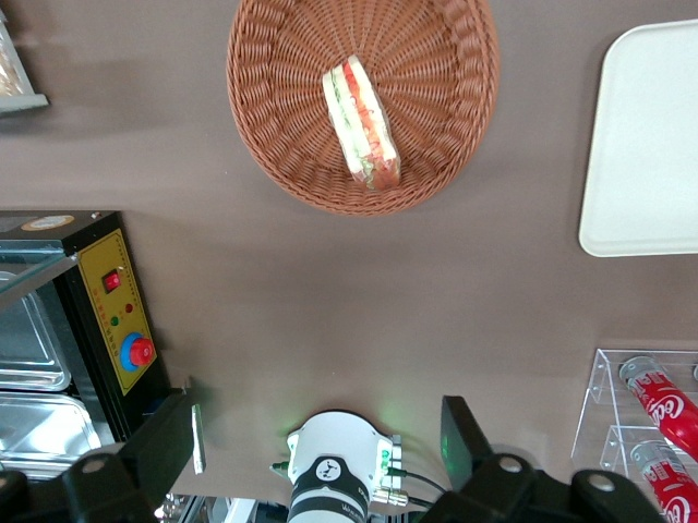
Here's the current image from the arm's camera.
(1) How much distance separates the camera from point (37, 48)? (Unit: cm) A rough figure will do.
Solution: 53
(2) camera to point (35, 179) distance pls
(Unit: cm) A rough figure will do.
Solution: 60
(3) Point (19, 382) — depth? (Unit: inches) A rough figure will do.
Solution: 25
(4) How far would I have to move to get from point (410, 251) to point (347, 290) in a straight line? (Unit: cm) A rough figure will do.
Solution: 11
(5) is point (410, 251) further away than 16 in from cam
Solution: yes
